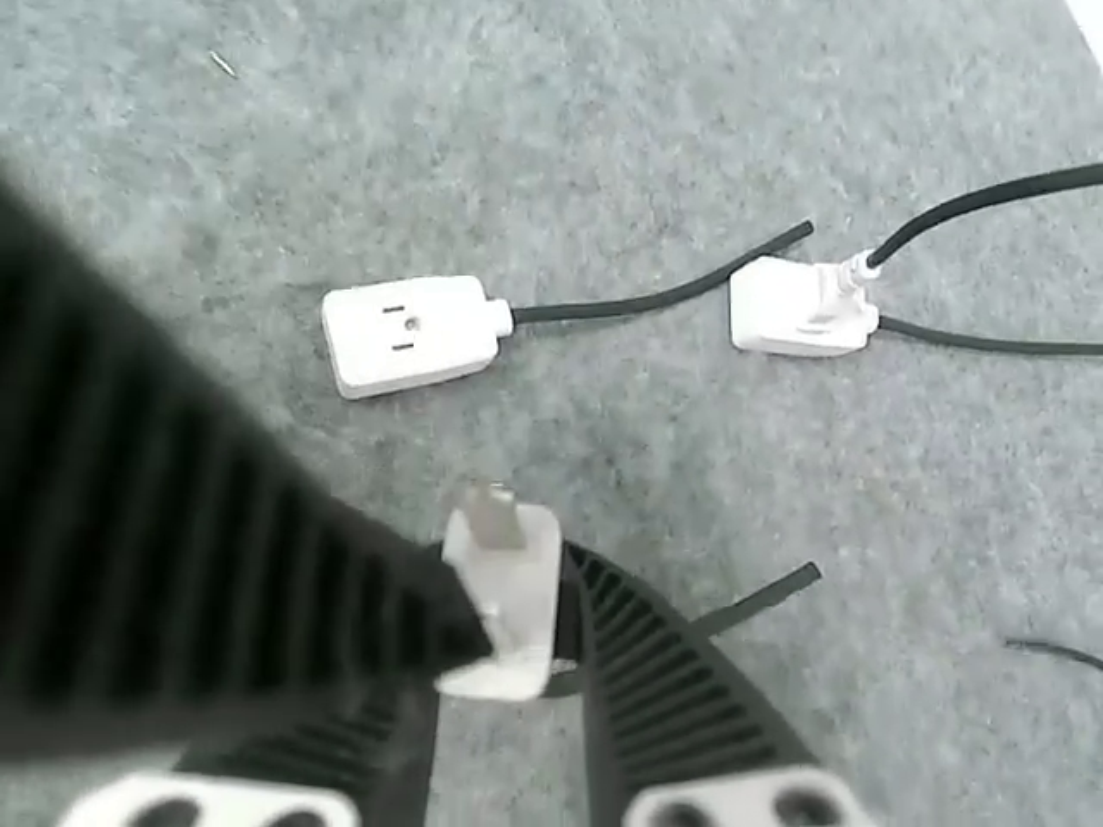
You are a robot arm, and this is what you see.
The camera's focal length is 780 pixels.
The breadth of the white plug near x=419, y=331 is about 0.032 metres.
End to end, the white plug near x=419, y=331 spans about 0.056 metres.
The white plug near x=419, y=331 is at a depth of 0.233 metres.
